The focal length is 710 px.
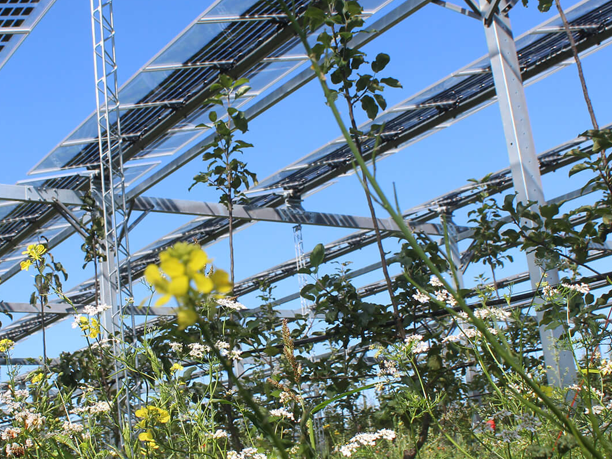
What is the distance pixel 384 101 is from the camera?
11.8 ft

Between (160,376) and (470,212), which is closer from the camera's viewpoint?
(160,376)

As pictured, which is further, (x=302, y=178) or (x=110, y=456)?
(x=302, y=178)

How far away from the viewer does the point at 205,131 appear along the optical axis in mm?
9105

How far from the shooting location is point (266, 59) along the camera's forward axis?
7599 millimetres

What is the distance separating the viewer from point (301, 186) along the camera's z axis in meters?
11.6

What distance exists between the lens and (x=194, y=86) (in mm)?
7951

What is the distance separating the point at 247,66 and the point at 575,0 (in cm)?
375

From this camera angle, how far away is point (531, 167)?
202 inches

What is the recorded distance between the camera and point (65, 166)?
914 centimetres

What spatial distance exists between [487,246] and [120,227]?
325 centimetres

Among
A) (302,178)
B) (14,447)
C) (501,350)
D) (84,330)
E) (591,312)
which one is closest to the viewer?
(501,350)

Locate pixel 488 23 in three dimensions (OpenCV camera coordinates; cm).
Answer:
(136, -155, 545)

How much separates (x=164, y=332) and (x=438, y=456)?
1.43 m

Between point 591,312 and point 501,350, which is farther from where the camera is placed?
point 591,312

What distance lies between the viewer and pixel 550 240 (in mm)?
3920

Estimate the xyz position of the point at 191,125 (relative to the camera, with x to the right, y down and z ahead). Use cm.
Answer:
(-142, -128, 864)

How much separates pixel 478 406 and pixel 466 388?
211 millimetres

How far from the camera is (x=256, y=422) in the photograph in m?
0.59

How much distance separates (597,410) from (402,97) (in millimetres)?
7911

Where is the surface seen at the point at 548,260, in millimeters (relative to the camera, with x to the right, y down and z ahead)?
(1300, 165, 3973)

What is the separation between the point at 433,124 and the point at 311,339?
5.30m

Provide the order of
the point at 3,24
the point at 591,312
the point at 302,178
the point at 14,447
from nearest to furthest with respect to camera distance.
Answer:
the point at 14,447 < the point at 591,312 < the point at 3,24 < the point at 302,178
